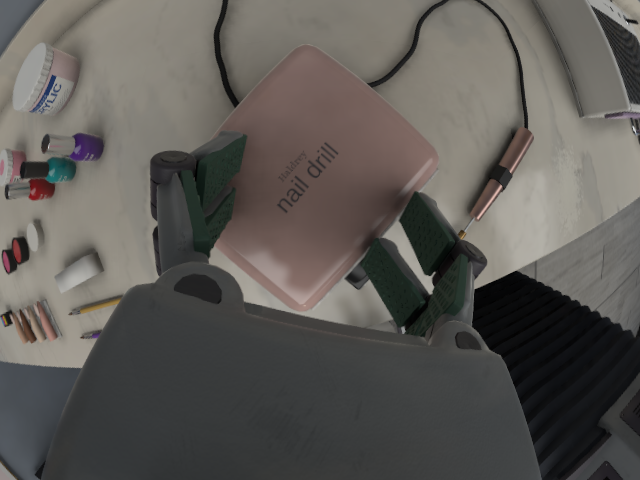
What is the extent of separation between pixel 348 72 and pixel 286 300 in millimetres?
143

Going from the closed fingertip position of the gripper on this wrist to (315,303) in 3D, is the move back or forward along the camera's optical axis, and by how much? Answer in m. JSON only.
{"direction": "forward", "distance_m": 0.030}

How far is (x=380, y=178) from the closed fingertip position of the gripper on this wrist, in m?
0.041

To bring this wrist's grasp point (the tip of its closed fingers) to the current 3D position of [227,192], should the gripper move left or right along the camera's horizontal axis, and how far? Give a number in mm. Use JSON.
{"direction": "left", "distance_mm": 46}

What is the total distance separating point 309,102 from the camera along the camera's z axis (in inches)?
5.12

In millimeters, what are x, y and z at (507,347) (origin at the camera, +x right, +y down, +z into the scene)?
(429, 246, 442)

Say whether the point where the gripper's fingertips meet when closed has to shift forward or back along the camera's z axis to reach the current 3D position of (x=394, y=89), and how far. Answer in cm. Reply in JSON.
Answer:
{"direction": "forward", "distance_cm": 7.7}

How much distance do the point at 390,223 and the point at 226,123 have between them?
0.116 m

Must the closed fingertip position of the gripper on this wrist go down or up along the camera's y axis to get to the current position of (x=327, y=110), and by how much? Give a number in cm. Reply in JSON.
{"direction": "up", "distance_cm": 5.8}

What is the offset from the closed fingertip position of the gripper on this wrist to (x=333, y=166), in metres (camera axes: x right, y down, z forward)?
(0.008, -0.026, 0.009)

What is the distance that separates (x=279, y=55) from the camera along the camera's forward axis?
0.197 m

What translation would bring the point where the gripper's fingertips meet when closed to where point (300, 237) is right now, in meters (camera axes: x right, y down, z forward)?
(-0.011, 0.013, 0.017)

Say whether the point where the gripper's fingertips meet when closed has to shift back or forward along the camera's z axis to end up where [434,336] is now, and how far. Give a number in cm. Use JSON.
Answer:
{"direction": "back", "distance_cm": 7.7}

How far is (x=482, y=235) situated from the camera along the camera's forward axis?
23.4 centimetres

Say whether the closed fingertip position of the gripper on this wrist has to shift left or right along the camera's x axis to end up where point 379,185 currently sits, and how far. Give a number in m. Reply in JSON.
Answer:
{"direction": "right", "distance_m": 0.034}

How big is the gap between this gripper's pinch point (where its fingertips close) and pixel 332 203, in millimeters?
16

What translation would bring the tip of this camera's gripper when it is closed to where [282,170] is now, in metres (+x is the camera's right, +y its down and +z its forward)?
(-0.020, -0.024, 0.009)

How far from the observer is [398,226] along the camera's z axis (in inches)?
9.09

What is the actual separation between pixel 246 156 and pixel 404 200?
0.309ft
